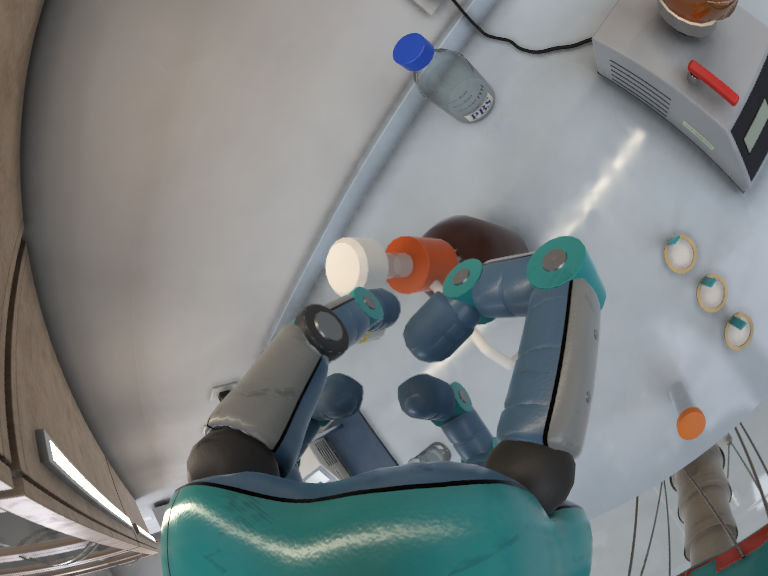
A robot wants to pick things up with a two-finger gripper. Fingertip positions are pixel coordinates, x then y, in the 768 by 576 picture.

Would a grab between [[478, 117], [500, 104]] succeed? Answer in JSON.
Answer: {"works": false, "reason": "finger_hits_object"}

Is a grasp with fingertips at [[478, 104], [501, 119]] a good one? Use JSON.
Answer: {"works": true}

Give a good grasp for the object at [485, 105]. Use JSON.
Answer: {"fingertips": [[470, 132], [501, 92]]}

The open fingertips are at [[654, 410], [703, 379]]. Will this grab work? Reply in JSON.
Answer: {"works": false, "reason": "slips"}

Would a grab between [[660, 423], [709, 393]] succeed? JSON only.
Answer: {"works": true}

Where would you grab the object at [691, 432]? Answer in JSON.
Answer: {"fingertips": [[667, 425], [706, 402]]}

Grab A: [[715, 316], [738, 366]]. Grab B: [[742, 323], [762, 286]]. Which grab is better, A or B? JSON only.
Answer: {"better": "A", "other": "finger_hits_object"}

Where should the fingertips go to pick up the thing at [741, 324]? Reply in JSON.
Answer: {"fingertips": [[733, 334], [737, 308]]}

